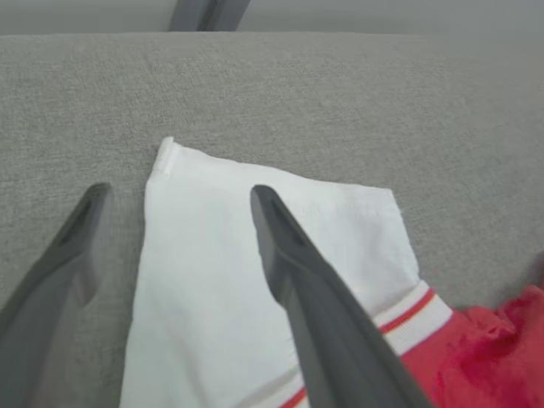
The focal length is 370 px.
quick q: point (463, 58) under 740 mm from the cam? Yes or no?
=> yes
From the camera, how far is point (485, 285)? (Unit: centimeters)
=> It's 22.4 cm away.
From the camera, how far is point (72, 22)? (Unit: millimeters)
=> 437 mm from the camera.
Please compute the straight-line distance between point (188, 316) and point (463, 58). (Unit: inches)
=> My estimate is 12.5 in.
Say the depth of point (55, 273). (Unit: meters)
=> Close to 0.067 m.
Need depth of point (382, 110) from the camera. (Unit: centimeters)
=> 25.2 cm or so.
